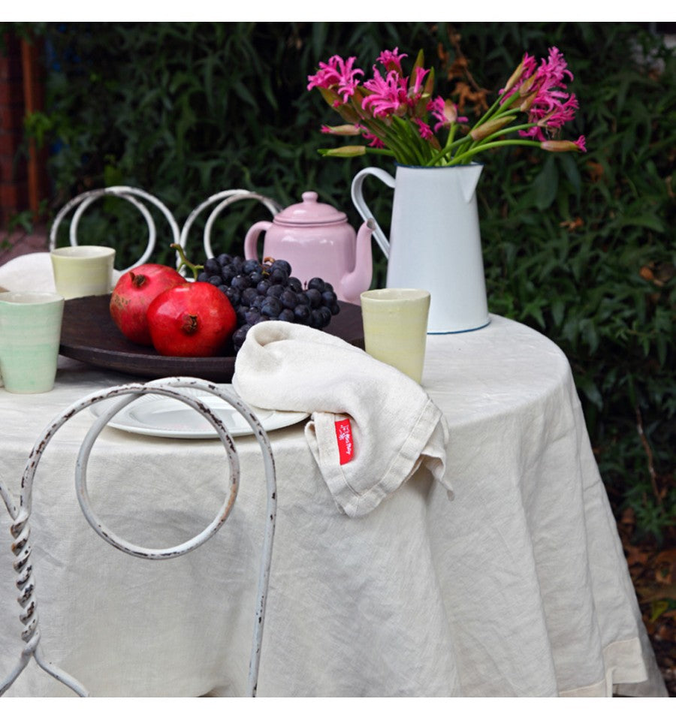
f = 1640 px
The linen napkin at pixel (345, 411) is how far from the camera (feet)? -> roughly 5.8 feet
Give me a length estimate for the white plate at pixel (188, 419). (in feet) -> roughly 0.8 feet
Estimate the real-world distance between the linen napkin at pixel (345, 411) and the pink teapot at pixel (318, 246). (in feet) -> roughly 1.9 feet
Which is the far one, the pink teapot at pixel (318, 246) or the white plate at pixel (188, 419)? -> the pink teapot
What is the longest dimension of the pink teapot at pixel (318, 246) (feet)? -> roughly 0.6 feet
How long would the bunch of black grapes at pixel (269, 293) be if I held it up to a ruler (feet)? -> roughly 0.6 feet
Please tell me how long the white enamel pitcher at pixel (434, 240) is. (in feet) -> roughly 0.8 feet
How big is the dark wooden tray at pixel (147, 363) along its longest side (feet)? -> roughly 1.2 feet
